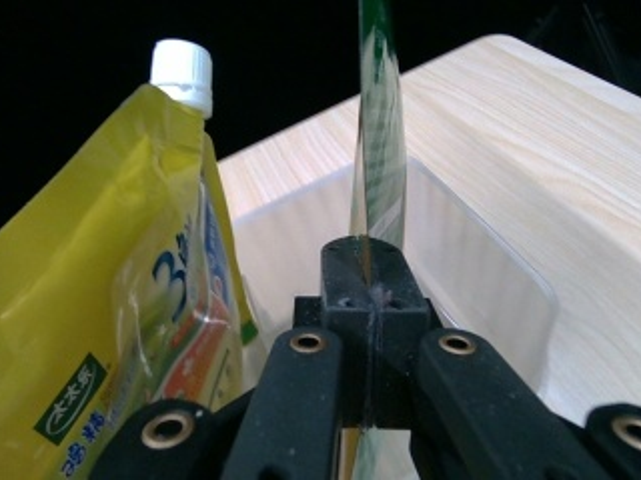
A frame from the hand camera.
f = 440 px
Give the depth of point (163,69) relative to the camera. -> 0.141 metres
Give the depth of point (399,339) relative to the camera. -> 0.078 metres
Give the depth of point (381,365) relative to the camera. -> 0.079 metres
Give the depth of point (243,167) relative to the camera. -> 0.424 metres
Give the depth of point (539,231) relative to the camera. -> 0.299 metres
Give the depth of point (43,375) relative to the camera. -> 0.085 metres
